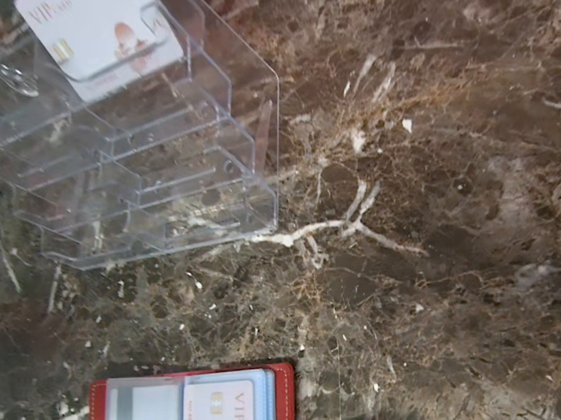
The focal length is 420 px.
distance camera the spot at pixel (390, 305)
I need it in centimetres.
The camera is 21 cm from the spot at pixel (390, 305).
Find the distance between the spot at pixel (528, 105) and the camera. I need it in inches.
Estimated at 8 in.
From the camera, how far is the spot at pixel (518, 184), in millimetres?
It's about 192 mm away.
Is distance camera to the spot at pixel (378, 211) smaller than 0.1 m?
No
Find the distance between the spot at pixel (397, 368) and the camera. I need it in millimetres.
About 203 mm.
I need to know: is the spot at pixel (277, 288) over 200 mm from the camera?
Yes
